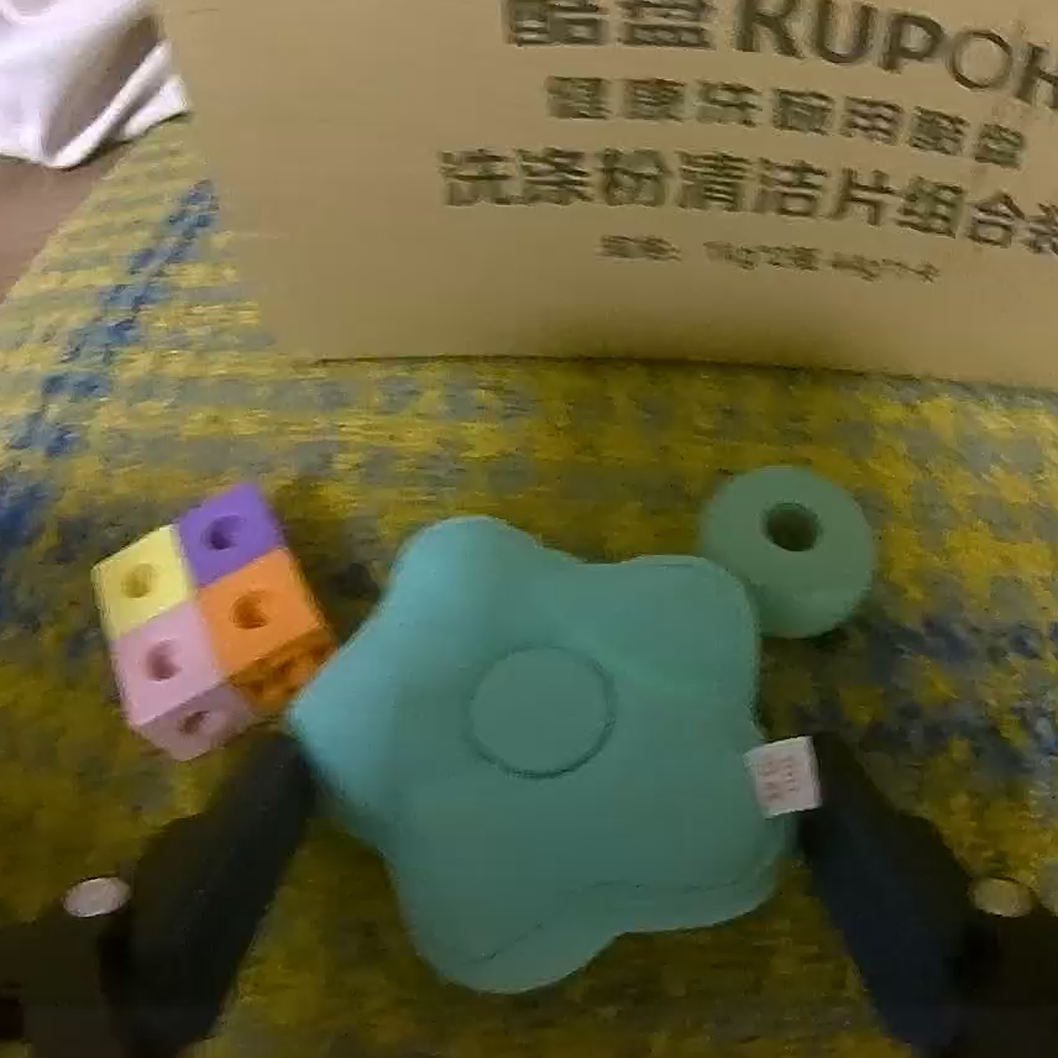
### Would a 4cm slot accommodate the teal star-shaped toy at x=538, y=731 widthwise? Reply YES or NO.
NO

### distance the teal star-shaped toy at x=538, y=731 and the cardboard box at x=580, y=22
It's about 11.6cm.

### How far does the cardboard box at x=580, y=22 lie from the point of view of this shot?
It's about 10.8cm away.

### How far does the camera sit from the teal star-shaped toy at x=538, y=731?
About 10.9cm.

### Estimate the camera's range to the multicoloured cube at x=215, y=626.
Around 12.8cm.

